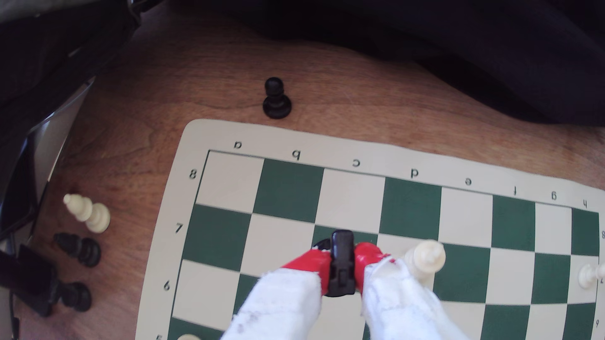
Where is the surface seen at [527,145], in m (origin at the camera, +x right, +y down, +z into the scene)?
(0.155, -0.024, 0.248)

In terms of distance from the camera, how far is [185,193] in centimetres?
23.2

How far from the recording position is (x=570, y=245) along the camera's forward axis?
221mm

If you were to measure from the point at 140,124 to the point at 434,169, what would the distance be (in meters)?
0.204

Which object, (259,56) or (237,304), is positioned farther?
(259,56)

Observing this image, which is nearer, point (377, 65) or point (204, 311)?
point (204, 311)

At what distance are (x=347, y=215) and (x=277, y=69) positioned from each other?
11.5 centimetres

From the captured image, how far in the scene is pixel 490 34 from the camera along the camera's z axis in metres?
0.191

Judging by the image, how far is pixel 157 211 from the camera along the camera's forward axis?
228 mm

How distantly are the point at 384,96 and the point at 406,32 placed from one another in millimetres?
55

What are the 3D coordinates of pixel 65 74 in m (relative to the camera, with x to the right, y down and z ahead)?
(-0.215, -0.088, 0.249)

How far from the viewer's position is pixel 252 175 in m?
0.237

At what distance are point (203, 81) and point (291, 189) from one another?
0.105 m

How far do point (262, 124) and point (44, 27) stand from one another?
184 millimetres

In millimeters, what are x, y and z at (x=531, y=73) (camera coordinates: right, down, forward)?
(137, -67, 205)

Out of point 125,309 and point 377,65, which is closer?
point 125,309

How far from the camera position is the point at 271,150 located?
0.242 meters

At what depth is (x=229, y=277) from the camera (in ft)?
0.704

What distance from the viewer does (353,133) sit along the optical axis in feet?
0.813

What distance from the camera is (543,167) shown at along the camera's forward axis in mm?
243

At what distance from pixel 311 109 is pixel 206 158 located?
7.5cm
